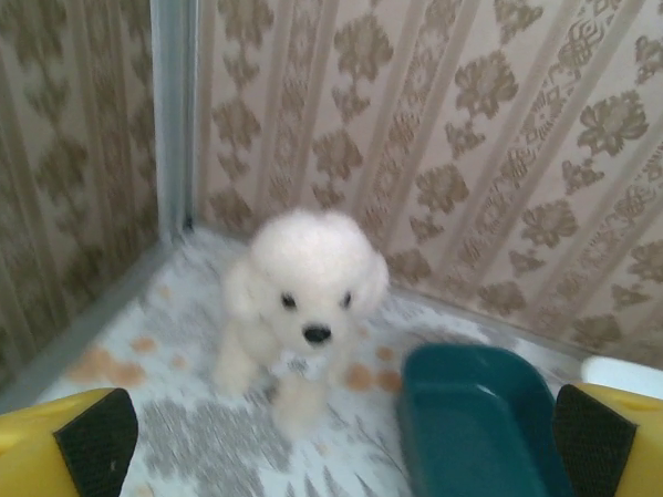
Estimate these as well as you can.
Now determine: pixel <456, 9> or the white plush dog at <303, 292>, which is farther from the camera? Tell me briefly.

Of pixel <456, 9> and the white plush dog at <303, 292>, the camera is farther from pixel <456, 9>.

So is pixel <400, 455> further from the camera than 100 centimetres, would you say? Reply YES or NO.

NO.

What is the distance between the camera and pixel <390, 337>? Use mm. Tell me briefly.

Pixel <390, 337> appears at a camera distance of 552 millimetres.

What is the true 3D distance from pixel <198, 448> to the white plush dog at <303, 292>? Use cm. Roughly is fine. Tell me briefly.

A string stretched from pixel <198, 448> to the white plush dog at <303, 292> would measure 19 centimetres.

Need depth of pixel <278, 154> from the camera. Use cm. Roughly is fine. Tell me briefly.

Relative to the camera, pixel <278, 154> sits at a depth of 59 centimetres.

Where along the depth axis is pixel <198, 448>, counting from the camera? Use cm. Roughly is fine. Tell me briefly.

The estimated depth of pixel <198, 448> from the camera is 40 centimetres.

